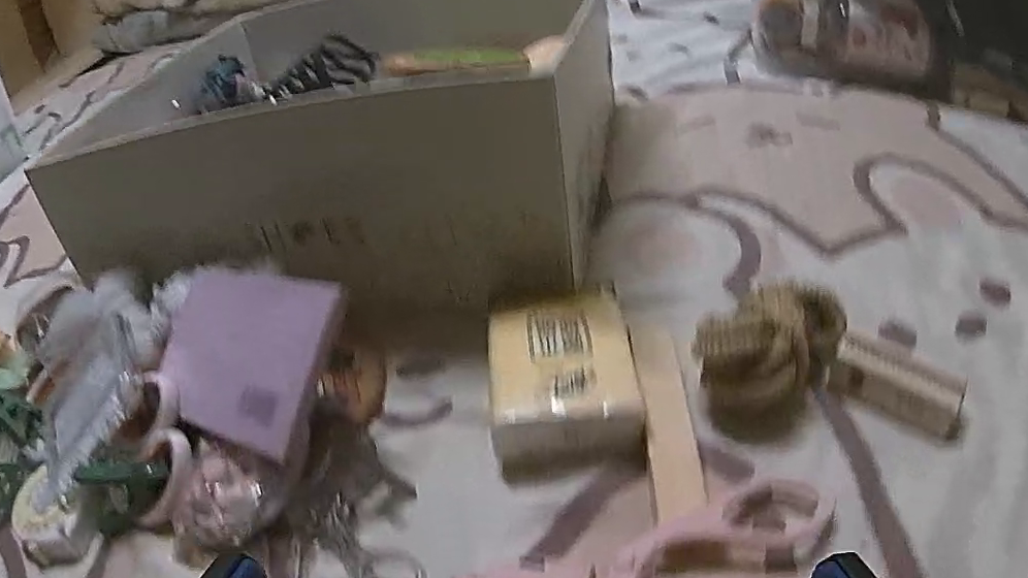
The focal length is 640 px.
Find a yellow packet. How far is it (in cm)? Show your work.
Position in the image: (563, 378)
Edge pixels: (489, 397), (635, 368)
Span in the image = √((635 - 489)² + (397 - 368)²) = 149 px
True span ≈ 5.3 cm
Depth = focal length · true span / span in the image = 640 · 5.3 / 149 = 22.8 cm
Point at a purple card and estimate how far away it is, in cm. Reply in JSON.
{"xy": [253, 357], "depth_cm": 22.5}
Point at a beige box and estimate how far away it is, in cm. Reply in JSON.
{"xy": [351, 192], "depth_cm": 25.0}
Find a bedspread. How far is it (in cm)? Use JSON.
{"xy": [1001, 388], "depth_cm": 22.7}
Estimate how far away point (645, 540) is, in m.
0.190
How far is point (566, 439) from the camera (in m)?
0.224
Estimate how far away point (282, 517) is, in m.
0.221
